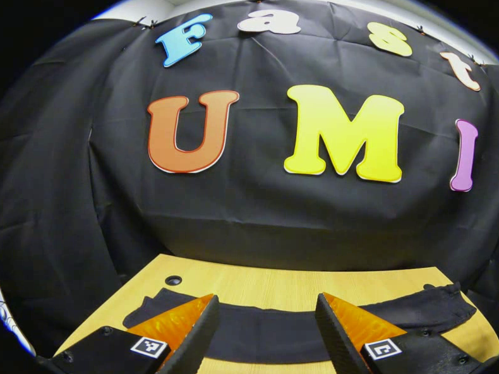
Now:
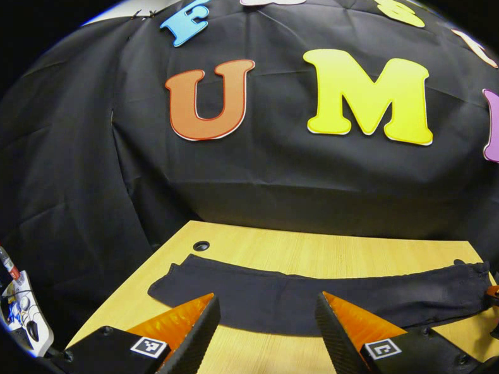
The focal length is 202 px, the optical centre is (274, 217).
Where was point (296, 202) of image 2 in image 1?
[268, 239]
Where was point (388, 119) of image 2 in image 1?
[361, 158]
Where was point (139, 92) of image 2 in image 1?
[121, 113]
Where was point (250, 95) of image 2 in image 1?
[231, 129]
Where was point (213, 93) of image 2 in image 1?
[194, 124]
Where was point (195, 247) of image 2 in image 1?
[167, 281]
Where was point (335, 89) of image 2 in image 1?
[314, 128]
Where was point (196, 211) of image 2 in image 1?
[166, 246]
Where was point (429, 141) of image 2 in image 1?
[398, 178]
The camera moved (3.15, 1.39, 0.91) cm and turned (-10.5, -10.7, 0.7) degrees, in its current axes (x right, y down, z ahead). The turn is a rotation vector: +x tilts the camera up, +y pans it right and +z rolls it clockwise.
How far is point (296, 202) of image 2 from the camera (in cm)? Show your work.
Same point in image 1: (268, 239)
Lens distortion: small
With the camera's turn undone = (268, 239) rotated by (10.5, 10.7, -0.7) degrees = (306, 202)
Shift in x = 306 − 296 = 10 px
Pixels from centre = 306 − 274 = 32 px
Depth = (focal length × move right − pixels from centre × move ahead) ÷ shift = (202 × 3.15 − 32 × 0.91) ÷ 10 = (636.3 − 29.12) ÷ 10 = 607.18 ÷ 10 = 60.7 cm
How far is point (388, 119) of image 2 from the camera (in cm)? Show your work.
Same point in image 1: (361, 158)
Lens distortion: too large to triangulate
Estimated depth ≈ 39.3 cm
